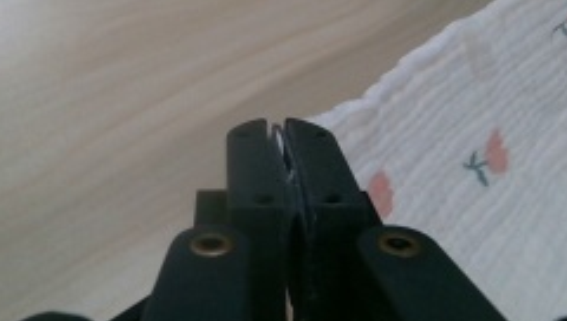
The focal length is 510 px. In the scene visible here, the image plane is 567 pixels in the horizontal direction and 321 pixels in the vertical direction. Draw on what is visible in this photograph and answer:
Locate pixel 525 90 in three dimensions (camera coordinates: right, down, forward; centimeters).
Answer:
(10.2, -3.0, 22.7)

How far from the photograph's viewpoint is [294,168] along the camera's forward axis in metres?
0.095

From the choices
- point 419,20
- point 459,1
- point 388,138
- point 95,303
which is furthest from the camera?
point 459,1

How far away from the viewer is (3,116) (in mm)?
191

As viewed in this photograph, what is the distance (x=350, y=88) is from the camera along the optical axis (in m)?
0.268

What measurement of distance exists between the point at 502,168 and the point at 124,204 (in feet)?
0.500

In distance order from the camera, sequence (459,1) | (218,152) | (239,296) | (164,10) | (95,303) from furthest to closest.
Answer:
(459,1) > (164,10) > (218,152) > (95,303) > (239,296)

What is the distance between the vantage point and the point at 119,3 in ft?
0.821

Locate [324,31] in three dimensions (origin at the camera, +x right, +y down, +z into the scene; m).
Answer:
(0.023, -0.073, 0.290)

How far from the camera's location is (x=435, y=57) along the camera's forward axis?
7.76 inches

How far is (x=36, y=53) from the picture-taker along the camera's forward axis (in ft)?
0.704

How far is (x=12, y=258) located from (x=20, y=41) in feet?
0.345

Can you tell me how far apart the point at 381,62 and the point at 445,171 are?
0.105 m

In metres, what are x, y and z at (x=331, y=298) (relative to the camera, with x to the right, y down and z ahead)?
(0.007, 0.021, 0.083)

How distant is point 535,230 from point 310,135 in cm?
15.7

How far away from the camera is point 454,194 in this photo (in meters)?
0.204

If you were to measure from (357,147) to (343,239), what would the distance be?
0.312 feet

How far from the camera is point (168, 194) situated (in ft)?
0.641

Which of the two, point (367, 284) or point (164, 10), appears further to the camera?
point (164, 10)

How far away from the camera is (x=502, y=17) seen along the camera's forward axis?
0.214m

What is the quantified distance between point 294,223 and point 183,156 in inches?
5.10

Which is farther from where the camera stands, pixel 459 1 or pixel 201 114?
pixel 459 1

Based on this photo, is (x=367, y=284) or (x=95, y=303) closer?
(x=367, y=284)
